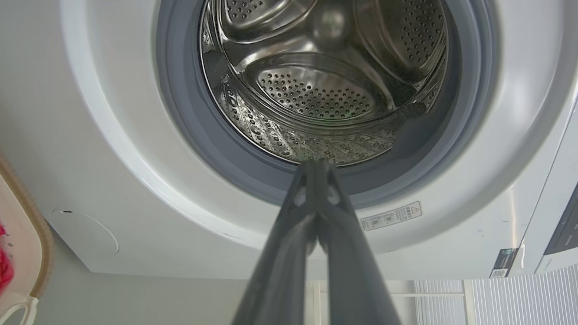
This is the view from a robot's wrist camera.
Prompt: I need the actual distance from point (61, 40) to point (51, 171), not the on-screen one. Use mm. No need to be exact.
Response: ~199 mm

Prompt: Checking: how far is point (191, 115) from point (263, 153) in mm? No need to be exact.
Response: ~128 mm

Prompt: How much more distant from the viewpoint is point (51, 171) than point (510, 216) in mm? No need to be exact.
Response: ~82 mm

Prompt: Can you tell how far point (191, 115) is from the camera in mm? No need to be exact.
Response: ~346 mm

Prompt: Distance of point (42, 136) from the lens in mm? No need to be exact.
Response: ~375 mm

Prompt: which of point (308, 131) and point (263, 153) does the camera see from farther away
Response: point (308, 131)

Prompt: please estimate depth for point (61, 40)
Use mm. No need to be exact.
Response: ~295 mm

